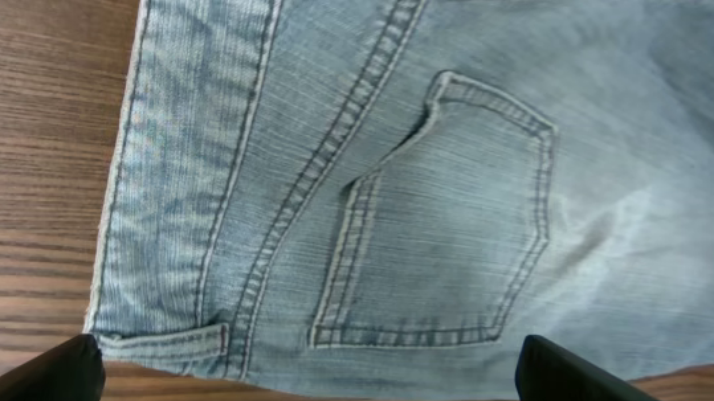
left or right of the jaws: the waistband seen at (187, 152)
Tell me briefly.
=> The waistband seen at (187, 152) is positioned to the gripper's left.
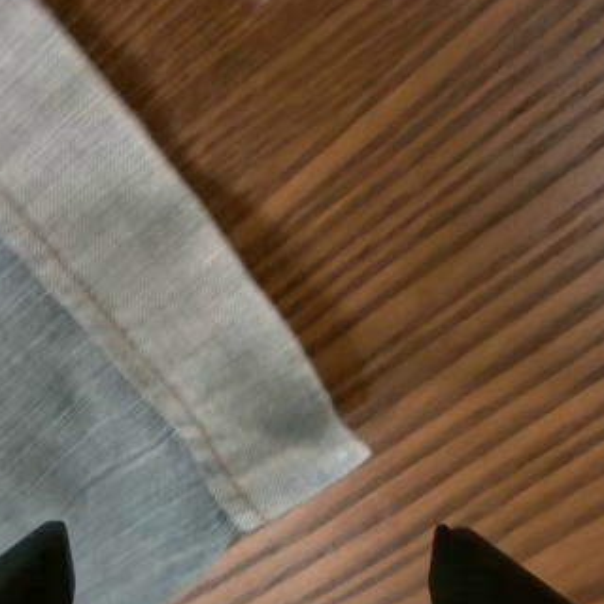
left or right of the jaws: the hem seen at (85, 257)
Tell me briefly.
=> The hem seen at (85, 257) is positioned to the gripper's left.
